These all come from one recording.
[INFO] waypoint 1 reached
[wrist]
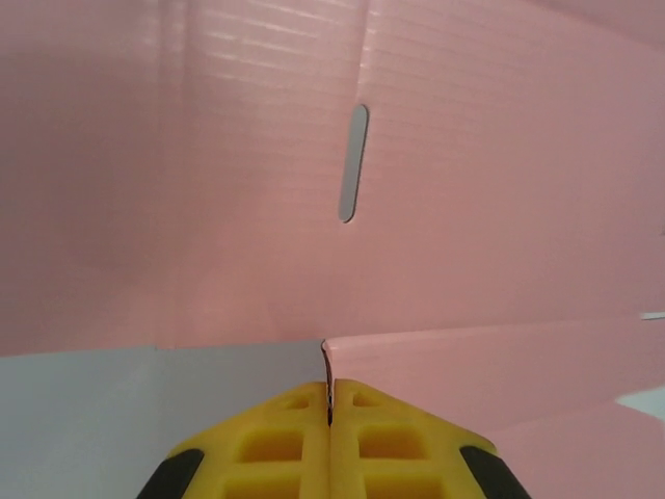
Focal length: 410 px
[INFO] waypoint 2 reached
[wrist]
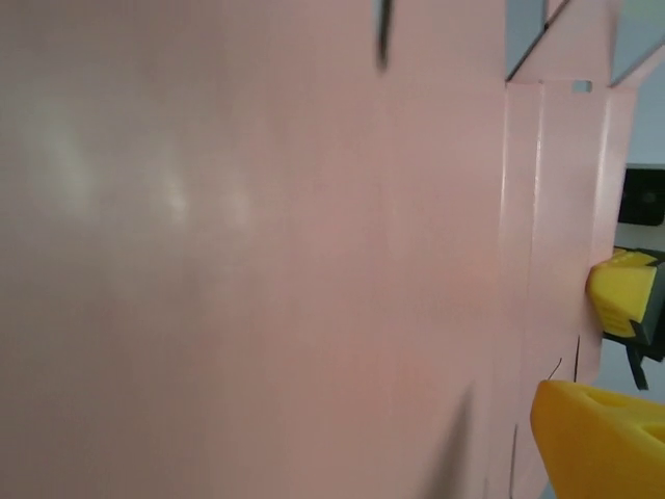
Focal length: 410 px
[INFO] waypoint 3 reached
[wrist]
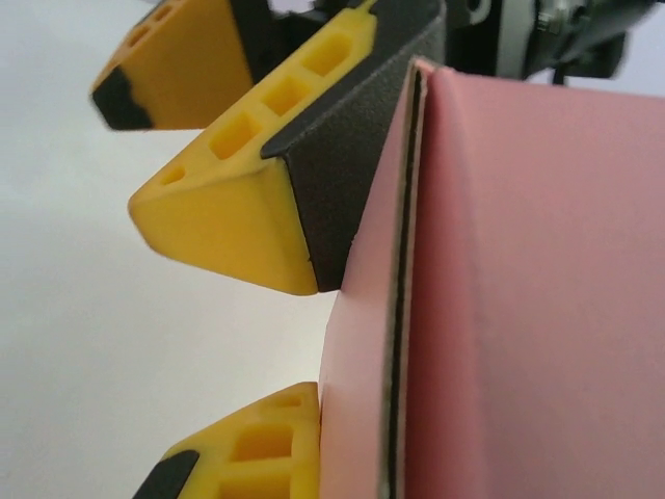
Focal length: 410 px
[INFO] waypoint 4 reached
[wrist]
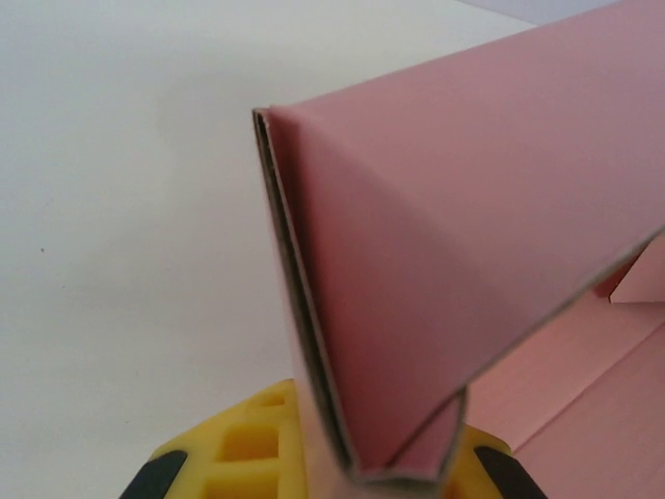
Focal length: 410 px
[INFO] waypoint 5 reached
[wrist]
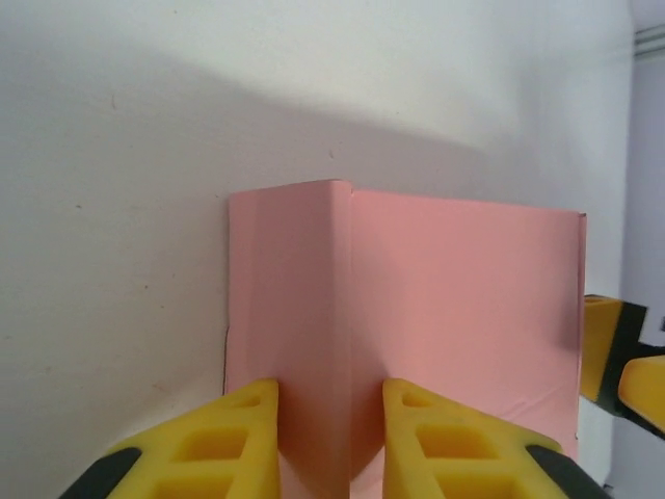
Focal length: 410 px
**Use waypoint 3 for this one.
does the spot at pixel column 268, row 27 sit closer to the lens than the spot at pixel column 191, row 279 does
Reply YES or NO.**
YES

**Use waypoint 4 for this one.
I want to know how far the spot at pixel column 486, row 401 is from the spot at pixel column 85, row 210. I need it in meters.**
0.236 m

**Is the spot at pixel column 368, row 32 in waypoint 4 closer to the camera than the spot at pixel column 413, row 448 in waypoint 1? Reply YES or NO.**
NO

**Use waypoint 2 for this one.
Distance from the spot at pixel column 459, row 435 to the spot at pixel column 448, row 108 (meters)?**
0.111 m

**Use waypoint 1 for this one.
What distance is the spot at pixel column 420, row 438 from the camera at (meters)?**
0.068 m

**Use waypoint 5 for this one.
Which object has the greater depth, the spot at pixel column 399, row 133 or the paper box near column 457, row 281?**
The spot at pixel column 399, row 133

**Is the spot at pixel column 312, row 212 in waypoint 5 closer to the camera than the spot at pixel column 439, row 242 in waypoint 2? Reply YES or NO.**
YES

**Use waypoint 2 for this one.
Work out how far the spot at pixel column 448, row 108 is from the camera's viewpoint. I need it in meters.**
0.117 m

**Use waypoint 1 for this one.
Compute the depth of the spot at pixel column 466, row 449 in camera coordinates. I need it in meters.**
0.062 m

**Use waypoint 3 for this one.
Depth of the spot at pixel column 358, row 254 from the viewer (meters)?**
0.072 m

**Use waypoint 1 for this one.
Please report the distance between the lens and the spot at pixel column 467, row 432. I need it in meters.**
0.066 m

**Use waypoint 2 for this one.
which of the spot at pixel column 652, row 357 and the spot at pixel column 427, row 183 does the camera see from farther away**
The spot at pixel column 652, row 357

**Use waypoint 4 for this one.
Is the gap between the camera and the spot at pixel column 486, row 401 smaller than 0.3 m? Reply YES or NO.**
YES

